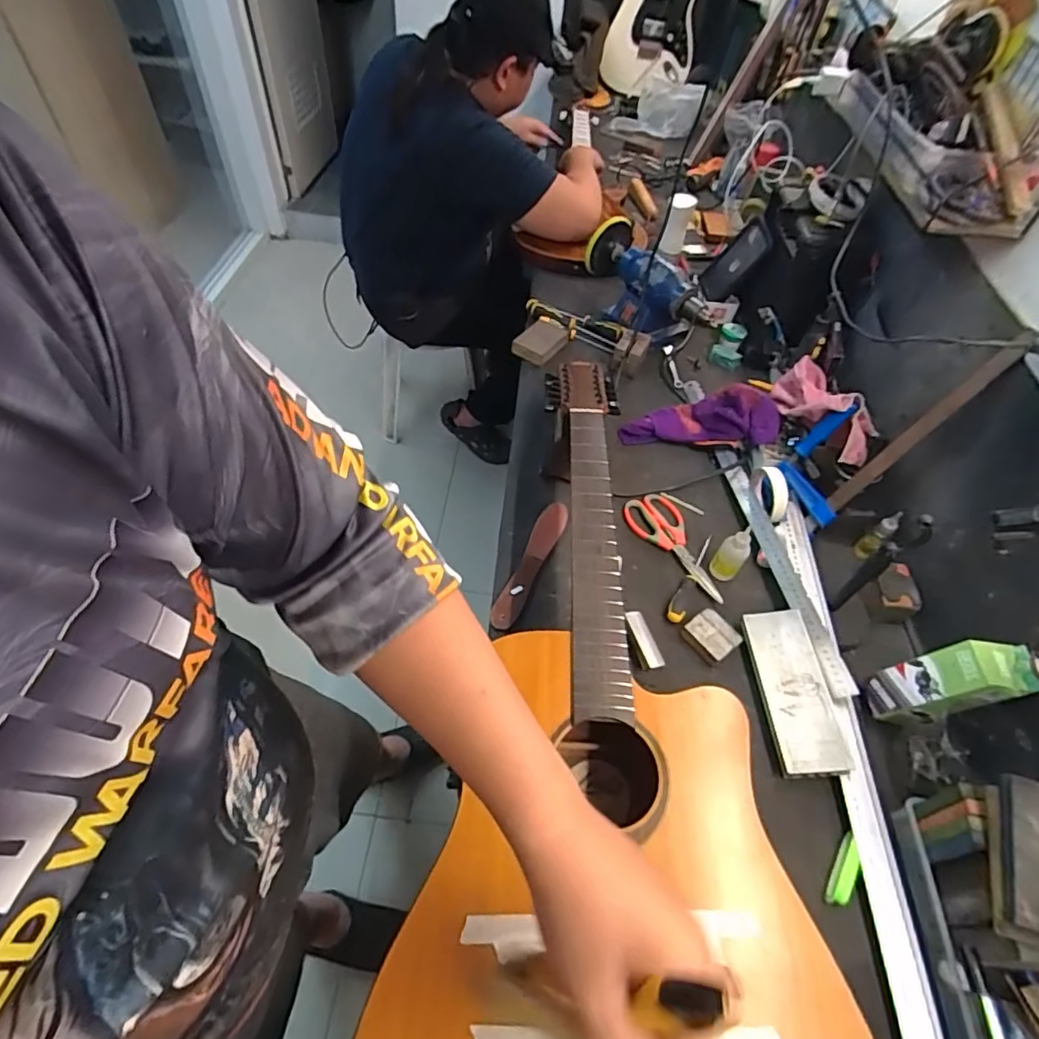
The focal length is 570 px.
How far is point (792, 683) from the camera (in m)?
0.691
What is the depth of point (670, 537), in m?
0.840
